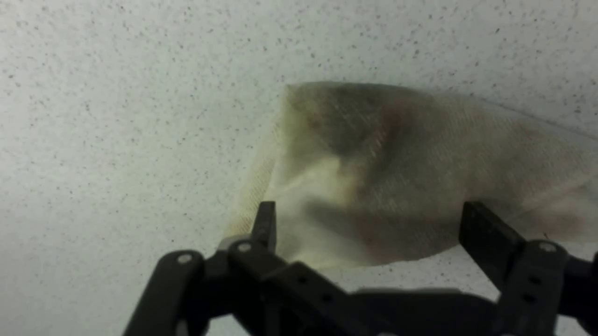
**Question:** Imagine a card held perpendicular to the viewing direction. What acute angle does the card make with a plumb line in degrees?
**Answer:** 61°

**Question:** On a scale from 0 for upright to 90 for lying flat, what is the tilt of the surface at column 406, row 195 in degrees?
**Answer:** 75°

